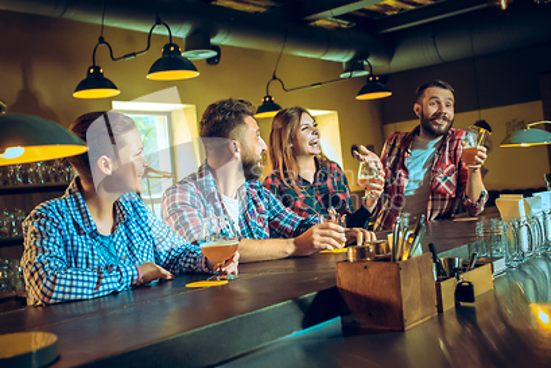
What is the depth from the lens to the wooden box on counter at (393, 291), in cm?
126.2
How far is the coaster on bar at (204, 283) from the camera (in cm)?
150.0
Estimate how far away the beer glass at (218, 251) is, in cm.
150.9
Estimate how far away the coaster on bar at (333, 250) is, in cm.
202.3
